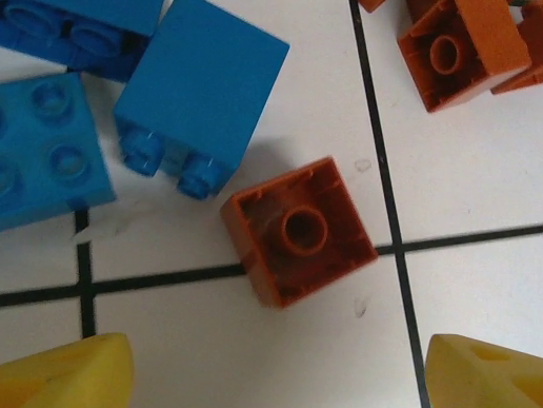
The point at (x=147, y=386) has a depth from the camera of 0.11 m.
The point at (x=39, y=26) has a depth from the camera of 0.11 m.
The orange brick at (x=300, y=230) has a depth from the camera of 0.12 m.
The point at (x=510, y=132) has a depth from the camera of 0.17 m.
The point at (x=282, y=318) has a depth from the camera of 0.13 m.
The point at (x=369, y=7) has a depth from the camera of 0.16 m.
